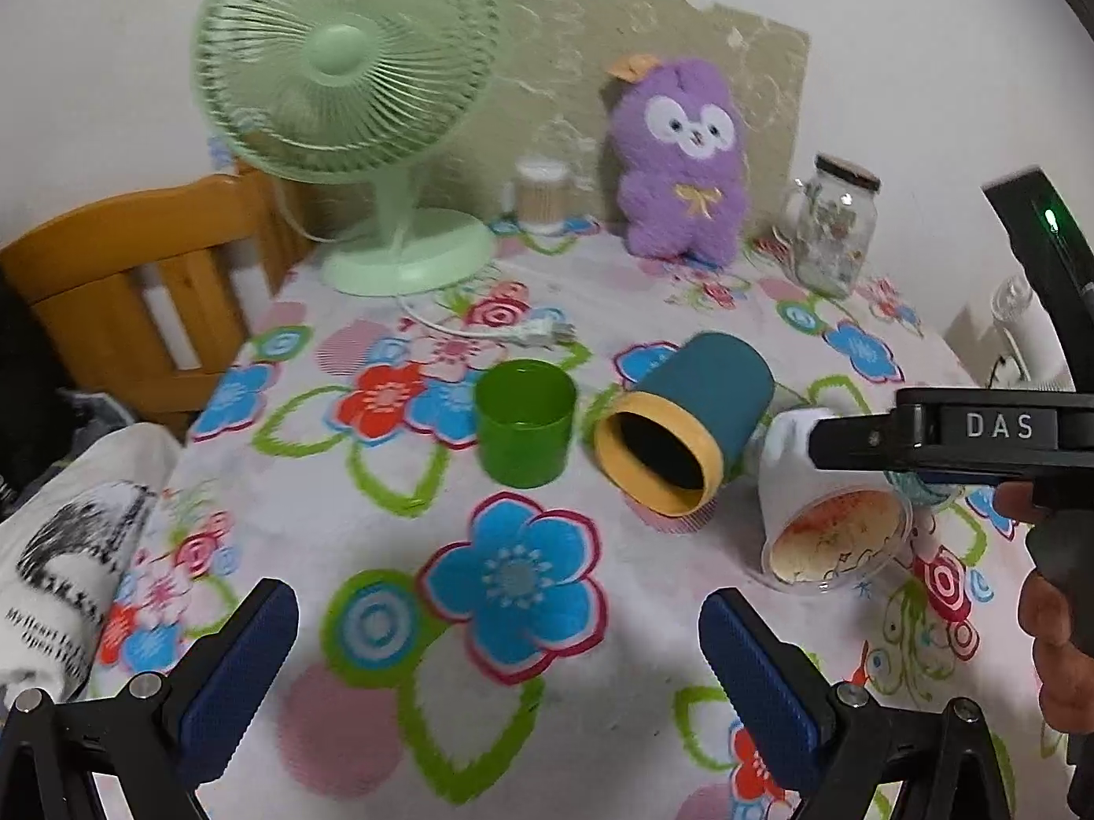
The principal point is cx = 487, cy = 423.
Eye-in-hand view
Determine the 3D coordinates of the small green cup in the camera frame, defined as x right, y down, z forward, and express them in centimeters. Answer: (1.5, -2.4, 25.6)
Identify the green fan and give its position relative to the camera as x, y, z in centimeters, using the axes x right, y down, z forward. Answer: (-8.9, -24.5, 20.6)
